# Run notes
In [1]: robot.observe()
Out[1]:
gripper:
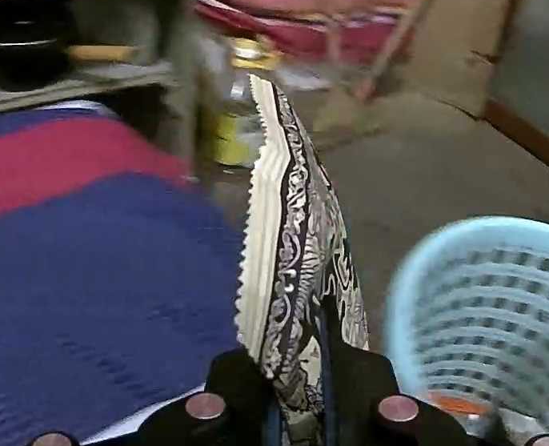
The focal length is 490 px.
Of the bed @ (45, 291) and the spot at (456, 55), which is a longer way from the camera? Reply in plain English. the spot at (456, 55)
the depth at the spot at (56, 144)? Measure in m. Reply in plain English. That's 0.36 metres.
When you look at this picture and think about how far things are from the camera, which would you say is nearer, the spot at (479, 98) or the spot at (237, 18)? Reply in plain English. The spot at (237, 18) is nearer.
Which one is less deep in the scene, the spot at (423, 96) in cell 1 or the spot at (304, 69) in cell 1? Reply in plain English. Should be the spot at (304, 69) in cell 1.
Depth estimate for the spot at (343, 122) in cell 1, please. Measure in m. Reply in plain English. About 1.43 metres.
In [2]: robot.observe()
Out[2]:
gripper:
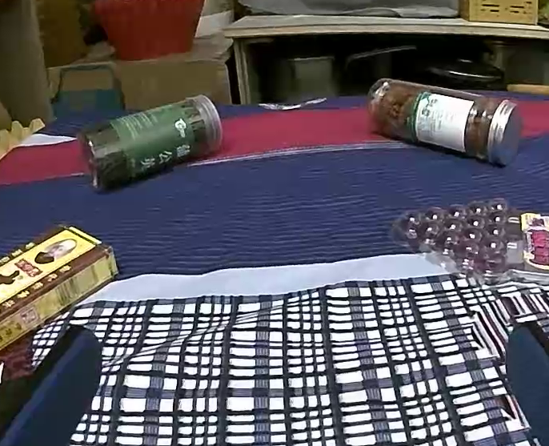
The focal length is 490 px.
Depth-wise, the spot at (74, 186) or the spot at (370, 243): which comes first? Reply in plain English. The spot at (370, 243) is closer.
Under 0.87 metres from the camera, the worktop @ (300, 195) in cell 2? Yes.
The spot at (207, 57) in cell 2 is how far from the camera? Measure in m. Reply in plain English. Roughly 0.83 metres from the viewpoint.
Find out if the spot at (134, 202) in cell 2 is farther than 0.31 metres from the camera Yes.
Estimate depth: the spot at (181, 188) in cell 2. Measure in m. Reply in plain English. It's roughly 0.42 metres from the lens.
